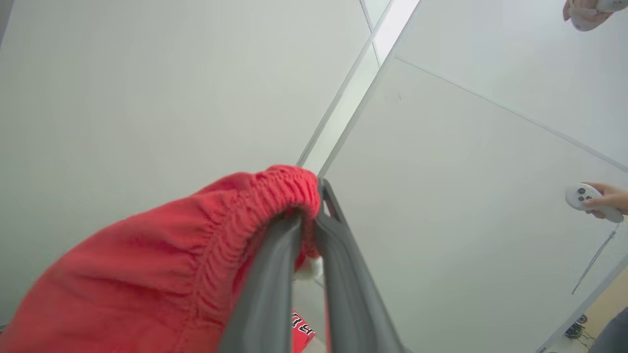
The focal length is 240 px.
Query: Kindly provide the distance between the point at (546,148) and the point at (450,212).
(A) 34.6 cm
(B) 70.1 cm
Result: A
Query: How much is the distance from the point at (64,128) to the point at (66,197)?
(A) 46.9 cm
(B) 14.4 cm
(C) 26.0 cm
(D) 84.6 cm
Result: B
Query: From the camera's point of view, is the point at (66,197) more than 27 cm away?
(A) Yes
(B) No
Result: A
